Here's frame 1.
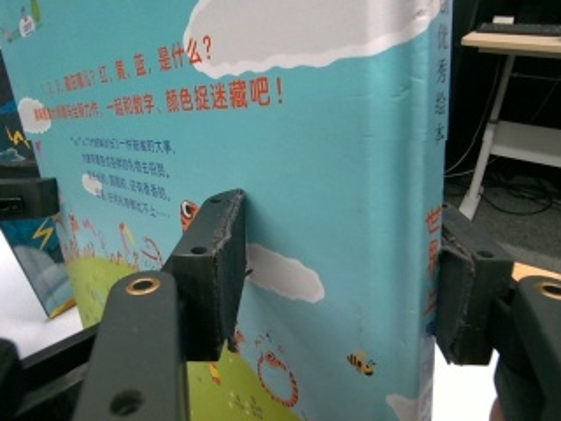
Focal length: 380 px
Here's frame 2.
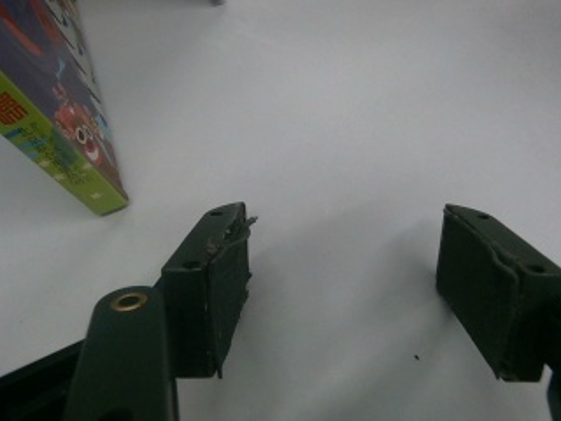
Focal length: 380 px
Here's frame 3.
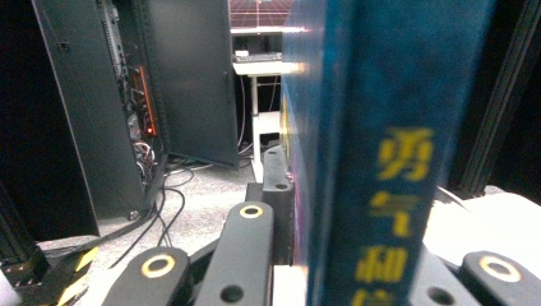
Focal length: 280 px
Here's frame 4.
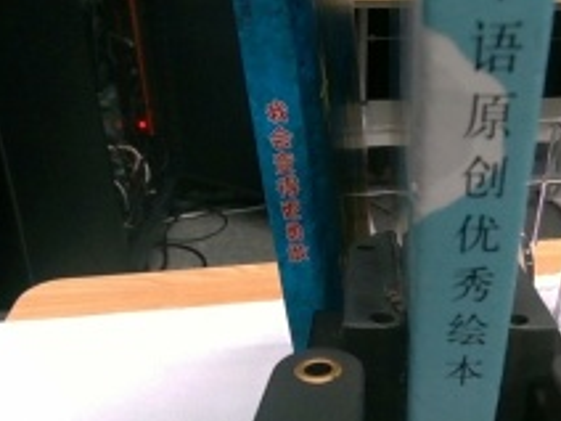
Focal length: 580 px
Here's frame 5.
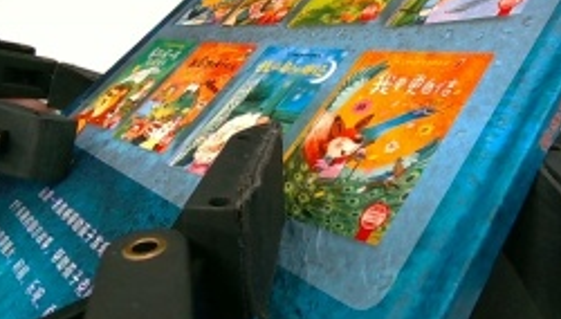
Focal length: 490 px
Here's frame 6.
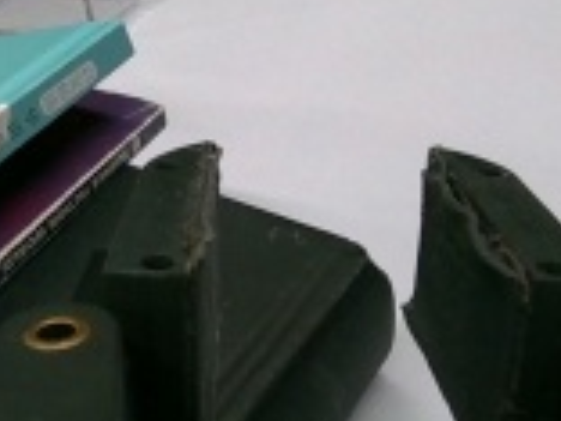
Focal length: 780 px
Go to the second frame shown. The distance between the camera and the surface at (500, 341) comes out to 2.9 in.
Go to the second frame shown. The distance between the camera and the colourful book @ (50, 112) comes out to 5.1 in.
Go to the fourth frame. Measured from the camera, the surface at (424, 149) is 2.3 in away.
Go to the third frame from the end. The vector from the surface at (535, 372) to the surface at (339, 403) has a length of 1.2 in.
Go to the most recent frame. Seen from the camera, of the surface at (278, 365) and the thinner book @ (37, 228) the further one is the thinner book @ (37, 228).
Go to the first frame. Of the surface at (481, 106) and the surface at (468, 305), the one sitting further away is the surface at (481, 106).
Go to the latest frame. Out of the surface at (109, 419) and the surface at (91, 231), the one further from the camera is the surface at (91, 231).
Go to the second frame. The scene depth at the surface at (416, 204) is 6.4 in.
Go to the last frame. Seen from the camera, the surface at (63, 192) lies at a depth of 7.2 in.
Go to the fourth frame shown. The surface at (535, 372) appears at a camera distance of 3.0 in.
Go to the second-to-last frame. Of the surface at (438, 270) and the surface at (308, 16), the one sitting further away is the surface at (308, 16).
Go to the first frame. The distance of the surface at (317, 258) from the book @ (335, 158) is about 0.9 in.
